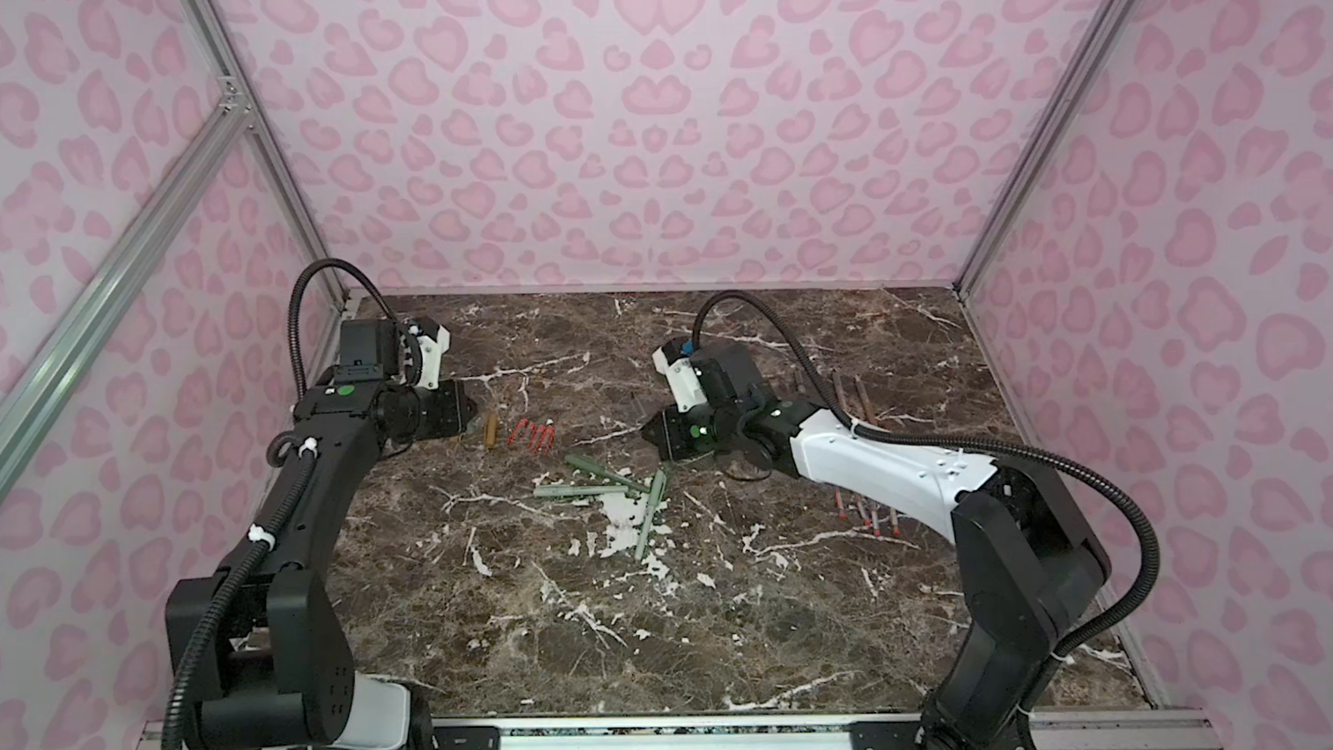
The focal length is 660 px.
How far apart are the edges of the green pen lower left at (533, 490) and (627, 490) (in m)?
0.137
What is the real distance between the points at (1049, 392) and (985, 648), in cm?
66.0
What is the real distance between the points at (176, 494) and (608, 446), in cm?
58.2
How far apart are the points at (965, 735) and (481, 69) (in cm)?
98.9
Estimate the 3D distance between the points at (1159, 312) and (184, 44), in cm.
130.4
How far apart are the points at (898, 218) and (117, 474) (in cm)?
119.3
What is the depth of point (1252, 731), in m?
0.725
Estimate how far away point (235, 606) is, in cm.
40.6
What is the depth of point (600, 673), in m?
0.812
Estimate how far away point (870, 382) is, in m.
1.091
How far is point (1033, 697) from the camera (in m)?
0.573
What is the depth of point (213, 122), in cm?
89.5
